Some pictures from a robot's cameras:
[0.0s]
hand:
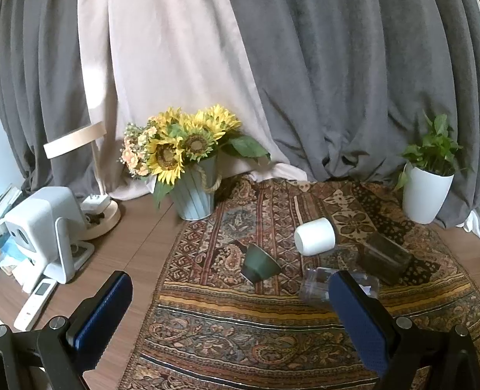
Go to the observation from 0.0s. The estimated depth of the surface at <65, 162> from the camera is 69 centimetres.
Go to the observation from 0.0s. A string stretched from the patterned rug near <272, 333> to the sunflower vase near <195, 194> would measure 36 centimetres.
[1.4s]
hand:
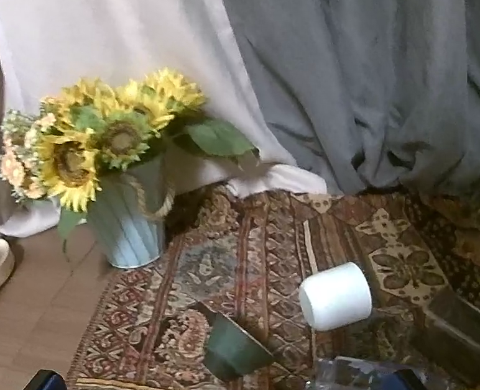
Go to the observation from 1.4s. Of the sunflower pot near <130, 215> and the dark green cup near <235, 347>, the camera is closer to the dark green cup.
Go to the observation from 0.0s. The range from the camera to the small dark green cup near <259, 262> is 38 centimetres.
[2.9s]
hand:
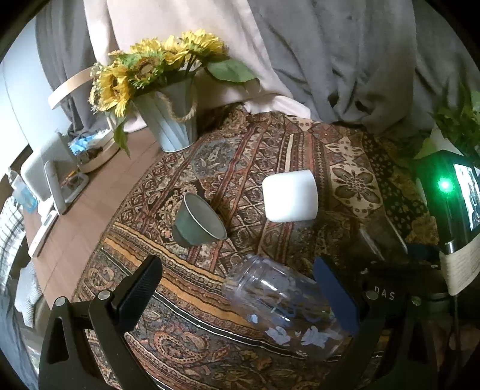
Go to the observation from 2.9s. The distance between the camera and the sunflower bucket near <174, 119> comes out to 33 centimetres.
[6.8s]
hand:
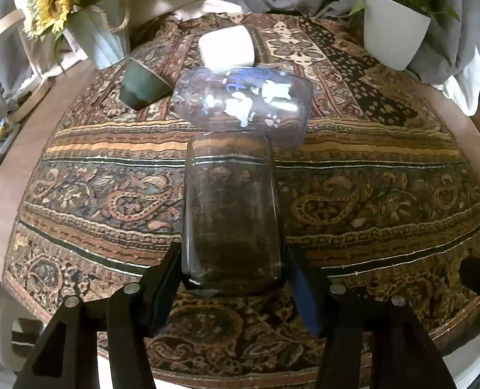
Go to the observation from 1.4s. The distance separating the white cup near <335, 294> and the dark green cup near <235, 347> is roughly 12 centimetres.
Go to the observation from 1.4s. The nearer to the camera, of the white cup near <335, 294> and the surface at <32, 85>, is the white cup near <335, 294>.
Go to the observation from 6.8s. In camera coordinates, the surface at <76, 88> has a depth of 33 centimetres.
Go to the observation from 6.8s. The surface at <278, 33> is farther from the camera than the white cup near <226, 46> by 13 centimetres.
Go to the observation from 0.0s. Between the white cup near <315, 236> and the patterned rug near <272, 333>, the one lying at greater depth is the white cup.
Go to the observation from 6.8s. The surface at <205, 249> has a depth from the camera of 10 centimetres.
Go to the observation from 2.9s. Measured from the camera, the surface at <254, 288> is 14 centimetres away.
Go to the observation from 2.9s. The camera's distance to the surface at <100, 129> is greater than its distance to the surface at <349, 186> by 31 centimetres.
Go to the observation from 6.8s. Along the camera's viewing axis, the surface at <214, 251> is 10 centimetres out.
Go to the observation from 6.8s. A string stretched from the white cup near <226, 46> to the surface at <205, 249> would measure 26 centimetres.
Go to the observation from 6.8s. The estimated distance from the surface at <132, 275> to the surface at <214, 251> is 9 centimetres.
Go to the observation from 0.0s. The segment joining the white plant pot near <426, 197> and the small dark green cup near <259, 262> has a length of 44 centimetres.
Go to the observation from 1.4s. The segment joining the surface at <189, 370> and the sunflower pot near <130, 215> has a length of 23 centimetres.
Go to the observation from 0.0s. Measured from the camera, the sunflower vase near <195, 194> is 55 centimetres away.
